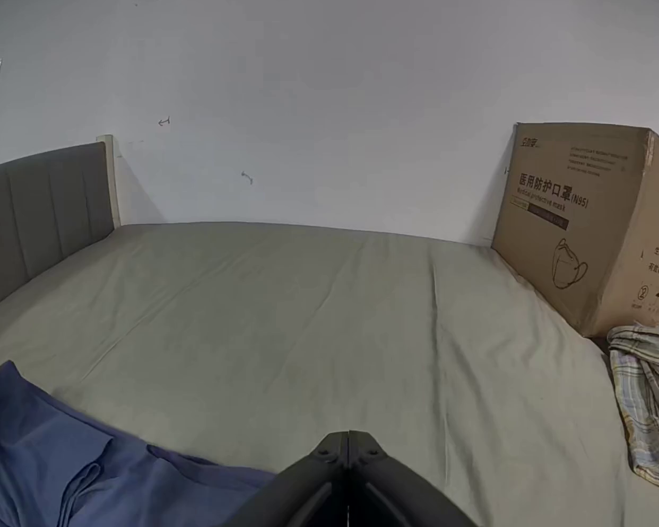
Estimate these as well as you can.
depth of pixel (159,406)
(in millimeters) Reply in plain English. 297 mm or so.
How far is it from pixel (183,266) over to pixel (159,406) (millimeters)? Reply in plain English. Just about 439 mm.
What is the distance between the camera and pixel (183,266) (millimeters)? Reply in plain English. Its depth is about 678 mm.
Can you see whether pixel (319,50) or pixel (454,361) is farther from the camera? Reply in plain English. Pixel (319,50), it's more distant.
When you look at this picture and think about how far things are from the camera, which would you say is nearer, pixel (259,457) or pixel (200,334)? Reply in plain English. That's pixel (259,457).
